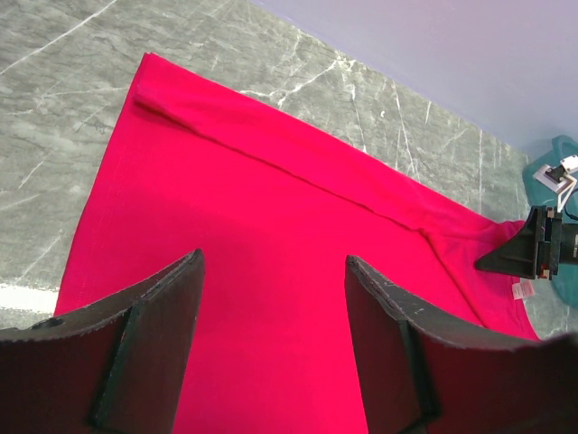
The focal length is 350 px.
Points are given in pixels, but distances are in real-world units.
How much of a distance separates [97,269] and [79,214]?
5.2cm

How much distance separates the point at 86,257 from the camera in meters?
0.291

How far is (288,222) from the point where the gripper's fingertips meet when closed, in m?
0.253

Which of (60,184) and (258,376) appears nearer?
(60,184)

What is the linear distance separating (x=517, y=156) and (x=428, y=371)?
86.0 centimetres

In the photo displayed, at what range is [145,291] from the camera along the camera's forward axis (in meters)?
0.098

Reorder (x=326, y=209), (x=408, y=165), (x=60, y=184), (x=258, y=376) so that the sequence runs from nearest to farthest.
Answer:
(x=60, y=184) < (x=258, y=376) < (x=326, y=209) < (x=408, y=165)

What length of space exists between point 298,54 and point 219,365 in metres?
0.427

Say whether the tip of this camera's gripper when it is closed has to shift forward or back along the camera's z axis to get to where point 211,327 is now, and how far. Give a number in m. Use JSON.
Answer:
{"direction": "forward", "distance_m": 0.174}

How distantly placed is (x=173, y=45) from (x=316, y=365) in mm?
391

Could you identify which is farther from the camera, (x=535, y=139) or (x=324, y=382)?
(x=535, y=139)

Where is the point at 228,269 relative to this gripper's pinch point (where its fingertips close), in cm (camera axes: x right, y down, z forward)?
(-5.3, 3.2, 19.9)

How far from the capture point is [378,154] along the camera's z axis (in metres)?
0.528

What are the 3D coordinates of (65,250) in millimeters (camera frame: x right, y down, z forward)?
(-183, 25, 288)

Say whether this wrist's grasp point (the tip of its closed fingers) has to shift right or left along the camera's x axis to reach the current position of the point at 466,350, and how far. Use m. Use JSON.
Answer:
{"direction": "right", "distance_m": 0.031}

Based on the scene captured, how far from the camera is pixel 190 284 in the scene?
0.129 metres

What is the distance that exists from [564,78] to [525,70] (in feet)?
0.244

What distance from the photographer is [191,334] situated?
0.133 meters

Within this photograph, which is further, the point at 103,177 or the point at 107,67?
the point at 107,67

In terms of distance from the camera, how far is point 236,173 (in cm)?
38.9

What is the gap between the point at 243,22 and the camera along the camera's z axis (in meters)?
0.480

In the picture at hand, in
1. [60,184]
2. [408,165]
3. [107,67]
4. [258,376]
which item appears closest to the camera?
[60,184]

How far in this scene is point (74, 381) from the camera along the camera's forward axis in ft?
0.201

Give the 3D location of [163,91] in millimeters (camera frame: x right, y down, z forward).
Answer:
(-131, -135, 371)

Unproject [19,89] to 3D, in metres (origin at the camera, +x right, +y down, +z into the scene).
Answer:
(-0.238, -0.115, 0.311)

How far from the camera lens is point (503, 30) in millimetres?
522

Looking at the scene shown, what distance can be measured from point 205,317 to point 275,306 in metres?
0.074
